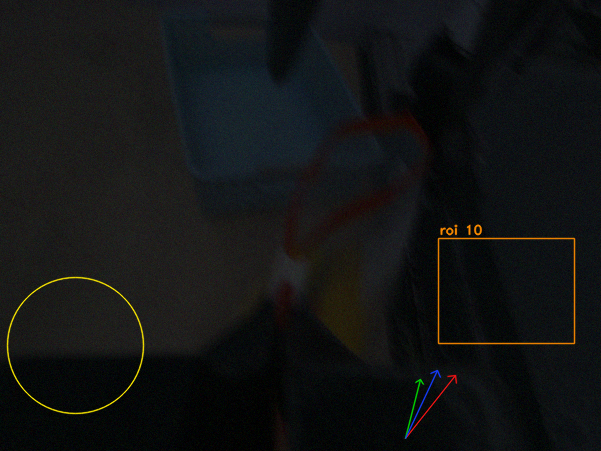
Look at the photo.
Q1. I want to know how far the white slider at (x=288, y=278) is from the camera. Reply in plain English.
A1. The camera is 4.4 in from the white slider at (x=288, y=278).

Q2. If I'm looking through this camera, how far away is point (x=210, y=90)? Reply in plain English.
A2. About 20.9 in.

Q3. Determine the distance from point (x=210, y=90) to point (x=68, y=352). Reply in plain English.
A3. Best guess: 15.1 in.

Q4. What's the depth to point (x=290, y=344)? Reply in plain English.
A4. About 3.3 in from the camera.

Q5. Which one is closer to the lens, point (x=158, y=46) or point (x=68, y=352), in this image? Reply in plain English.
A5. Point (x=68, y=352) sits closer.

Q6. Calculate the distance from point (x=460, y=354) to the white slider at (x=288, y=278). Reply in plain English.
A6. That's roughly 13.1 in.

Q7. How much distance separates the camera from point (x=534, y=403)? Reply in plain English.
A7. About 14.0 in.

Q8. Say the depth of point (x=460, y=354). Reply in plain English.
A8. Somewhere near 14.7 in.

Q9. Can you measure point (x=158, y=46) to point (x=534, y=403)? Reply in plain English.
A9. approx 26.9 in

